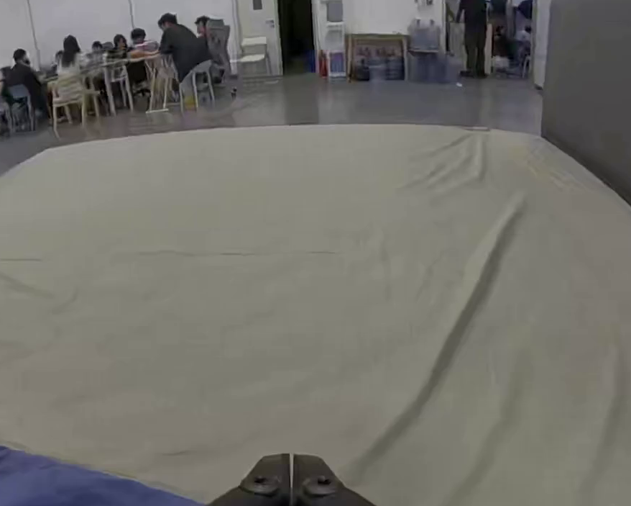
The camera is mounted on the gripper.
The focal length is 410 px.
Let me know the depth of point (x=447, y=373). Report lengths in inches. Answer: 16.2 in
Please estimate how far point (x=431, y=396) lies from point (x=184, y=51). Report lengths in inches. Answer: 195.5 in
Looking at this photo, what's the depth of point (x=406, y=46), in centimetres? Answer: 584.5 cm
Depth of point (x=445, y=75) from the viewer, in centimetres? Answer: 578.3 cm
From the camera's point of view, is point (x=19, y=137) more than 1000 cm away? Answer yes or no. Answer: no
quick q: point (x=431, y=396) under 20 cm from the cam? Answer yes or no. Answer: no
